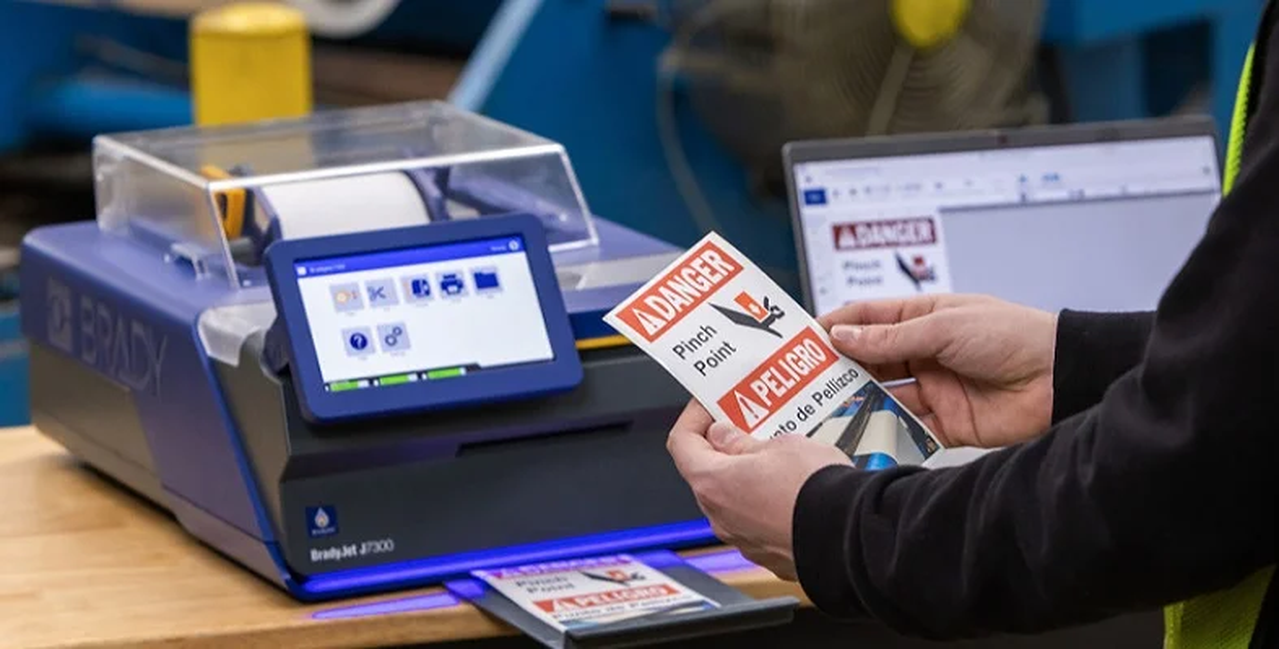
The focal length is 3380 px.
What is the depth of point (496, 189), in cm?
247.1
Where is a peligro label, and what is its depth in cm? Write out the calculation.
Position in the image: (745, 344)
Opposite edges: (644, 285), (936, 444)
Size in pixels = sqrt((936 - 644)**2 + (444 - 285)**2) = 332 px
Physical size ~ 19.8 cm
Depth = focal length * physical size / size in pixels = 3380 * 19.8 / 332 = 201.6 cm
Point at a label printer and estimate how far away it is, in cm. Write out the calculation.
Position in the image: (358, 347)
Opposite edges: (21, 269), (670, 420)
Size in pixels = sqrt((670 - 21)**2 + (420 - 269)**2) = 666 px
Physical size ~ 44.6 cm
Depth = focal length * physical size / size in pixels = 3380 * 44.6 / 666 = 226.3 cm
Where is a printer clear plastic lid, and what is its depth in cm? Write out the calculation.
Position in the image: (327, 179)
Opposite edges: (98, 194), (571, 169)
Size in pixels = sqrt((571 - 98)**2 + (194 - 169)**2) = 474 px
Physical size ~ 34.4 cm
Depth = focal length * physical size / size in pixels = 3380 * 34.4 / 474 = 245.3 cm
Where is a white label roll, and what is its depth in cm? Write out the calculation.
Position in the image: (345, 205)
Opposite edges: (260, 215), (421, 200)
Size in pixels = sqrt((421 - 260)**2 + (215 - 200)**2) = 162 px
Physical size ~ 11.3 cm
Depth = focal length * physical size / size in pixels = 3380 * 11.3 / 162 = 235.8 cm
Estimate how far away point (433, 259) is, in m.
2.24
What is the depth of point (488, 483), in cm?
224.7
